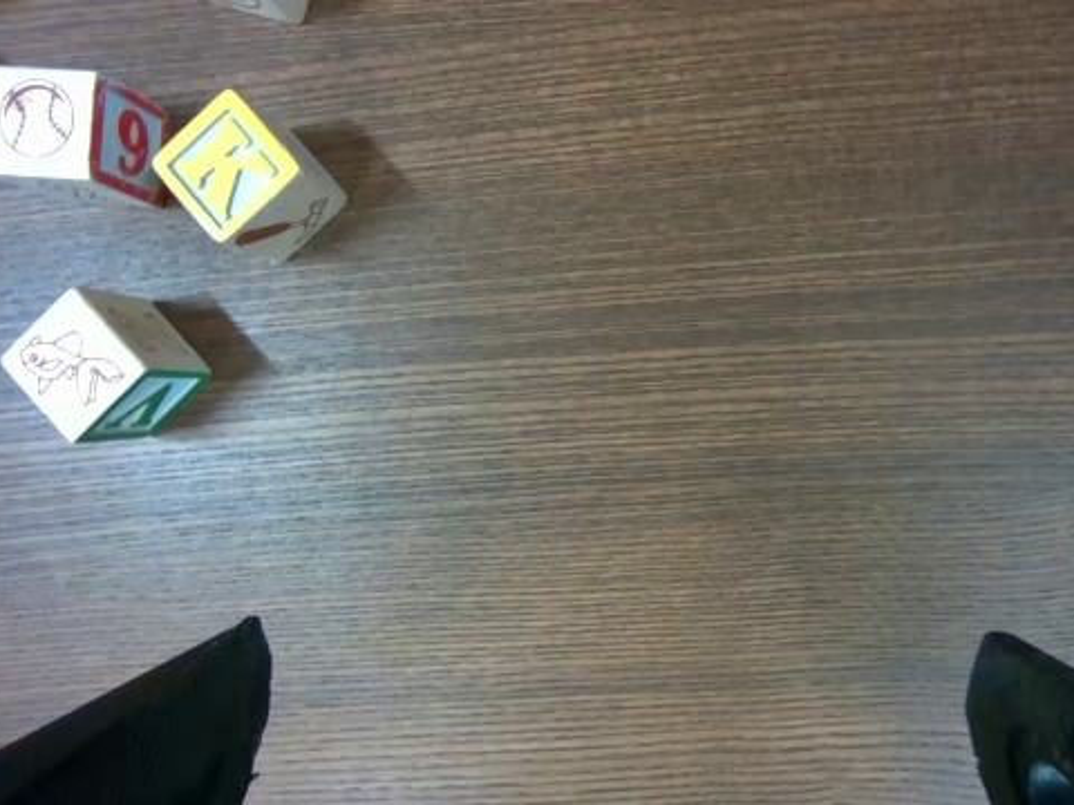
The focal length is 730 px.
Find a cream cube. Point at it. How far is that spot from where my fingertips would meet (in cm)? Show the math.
Where the fingertips would meet: at (618, 666), depth ≈ 9.5 cm
Cream cube: at (72, 130), depth ≈ 19.0 cm
Ahead = object depth − fingertip depth = 19.0 − 9.5 = 9.5 cm
Right of the fingertips ≈ -14.4 cm
Down from the fingertips ≈ -10.6 cm
Straight-line distance = √(ahead² + right² + down²) = √(9.5² + (-14.4)² + (-10.6)²) = 20.2 cm
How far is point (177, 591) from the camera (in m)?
0.219
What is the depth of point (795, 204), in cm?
21.0
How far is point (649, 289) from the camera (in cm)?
21.2
